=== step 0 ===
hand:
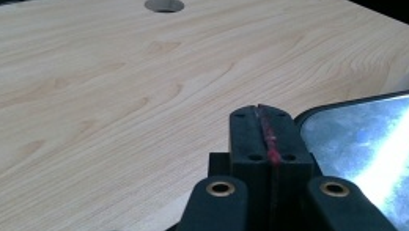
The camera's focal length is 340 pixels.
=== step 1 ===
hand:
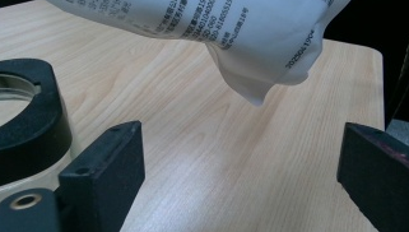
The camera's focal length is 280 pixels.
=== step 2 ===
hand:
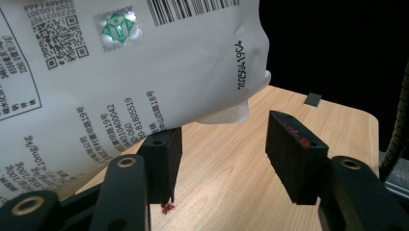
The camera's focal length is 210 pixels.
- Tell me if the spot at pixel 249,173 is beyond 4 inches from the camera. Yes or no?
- Yes.
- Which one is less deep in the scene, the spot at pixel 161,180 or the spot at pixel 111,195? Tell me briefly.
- The closer one is the spot at pixel 111,195.
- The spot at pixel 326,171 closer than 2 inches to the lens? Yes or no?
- No.
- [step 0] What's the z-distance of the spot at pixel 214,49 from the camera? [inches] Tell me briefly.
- Roughly 13.8 inches from the viewpoint.
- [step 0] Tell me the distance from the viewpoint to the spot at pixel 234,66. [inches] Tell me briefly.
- Estimated at 12.9 inches.
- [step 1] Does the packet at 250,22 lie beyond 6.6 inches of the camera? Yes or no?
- No.
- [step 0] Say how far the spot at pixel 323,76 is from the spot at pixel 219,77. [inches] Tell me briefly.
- Just about 4.1 inches.
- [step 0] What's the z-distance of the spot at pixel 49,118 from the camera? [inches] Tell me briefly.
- Approximately 10.0 inches.
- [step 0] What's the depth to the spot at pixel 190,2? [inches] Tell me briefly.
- The depth is 17.3 inches.
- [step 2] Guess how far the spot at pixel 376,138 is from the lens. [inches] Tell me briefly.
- 10.6 inches.
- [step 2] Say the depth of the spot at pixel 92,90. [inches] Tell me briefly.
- It's 2.8 inches away.
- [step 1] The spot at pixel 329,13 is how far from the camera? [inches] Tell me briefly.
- About 3.2 inches.
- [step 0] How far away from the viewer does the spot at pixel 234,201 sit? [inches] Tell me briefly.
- It's 2.7 inches away.
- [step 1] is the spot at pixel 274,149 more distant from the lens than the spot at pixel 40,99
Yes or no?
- Yes.
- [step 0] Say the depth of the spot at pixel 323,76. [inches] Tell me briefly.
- 12.8 inches, roughly.
